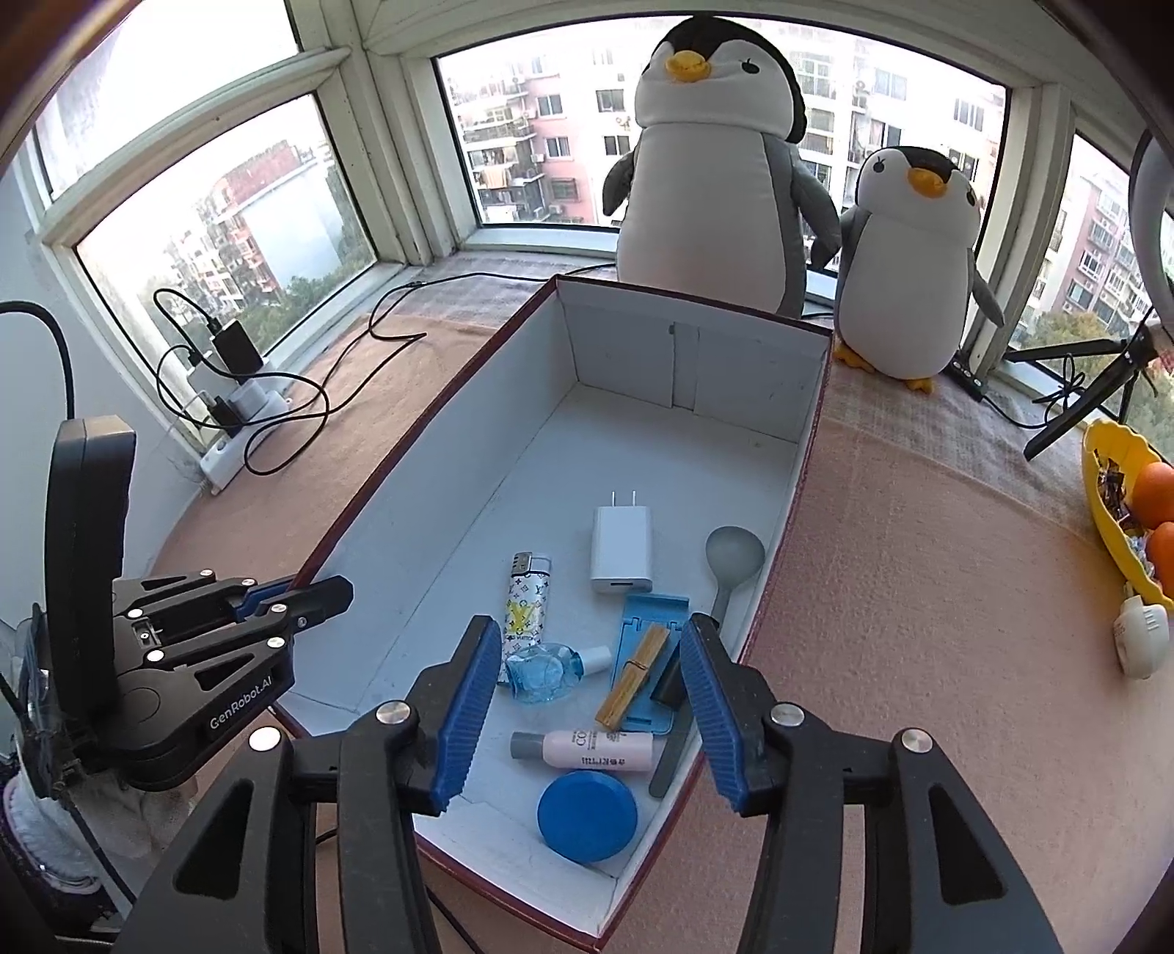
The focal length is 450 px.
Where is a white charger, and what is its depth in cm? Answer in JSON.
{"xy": [621, 548], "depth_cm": 25.3}
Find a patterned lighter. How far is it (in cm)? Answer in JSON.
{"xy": [524, 605], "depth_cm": 25.4}
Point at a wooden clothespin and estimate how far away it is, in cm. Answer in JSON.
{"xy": [637, 677], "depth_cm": 21.7}
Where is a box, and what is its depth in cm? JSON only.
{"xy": [735, 346], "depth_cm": 26.4}
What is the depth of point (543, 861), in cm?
15.6
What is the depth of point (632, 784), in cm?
20.0
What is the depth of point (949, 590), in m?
0.228
